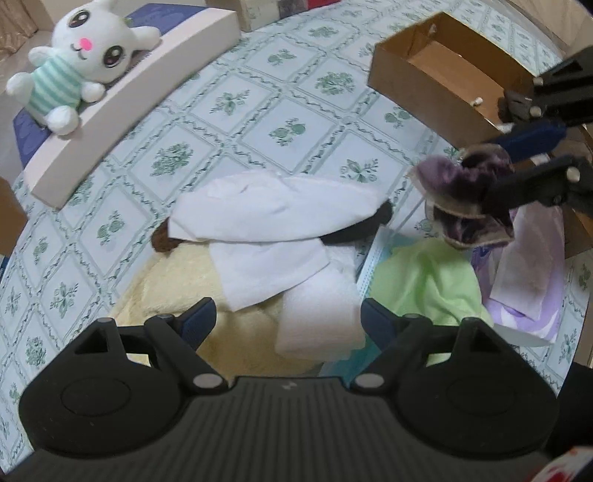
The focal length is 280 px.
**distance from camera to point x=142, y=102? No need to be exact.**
0.28 m.

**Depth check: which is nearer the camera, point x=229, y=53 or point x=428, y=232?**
I'd say point x=428, y=232.

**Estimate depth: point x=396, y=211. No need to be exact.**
0.24 m or so.

